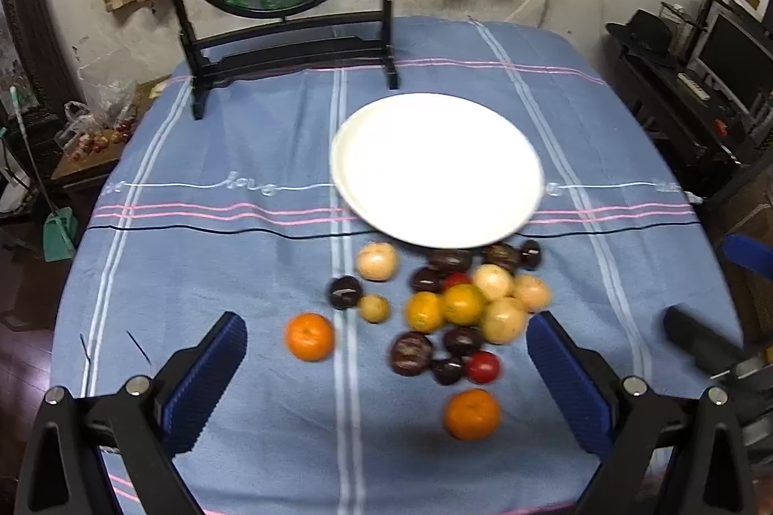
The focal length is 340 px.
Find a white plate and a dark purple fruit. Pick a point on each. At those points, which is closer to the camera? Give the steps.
White plate: pixel (434, 169), depth: about 42.9 cm
Dark purple fruit: pixel (344, 293), depth: about 31.7 cm
Compare the depths: 31.7 < 42.9
Closer to the camera: dark purple fruit
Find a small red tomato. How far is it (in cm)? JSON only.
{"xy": [483, 368], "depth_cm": 27.1}
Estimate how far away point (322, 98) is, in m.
0.525
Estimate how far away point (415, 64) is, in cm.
57.9
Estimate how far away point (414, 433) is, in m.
0.254
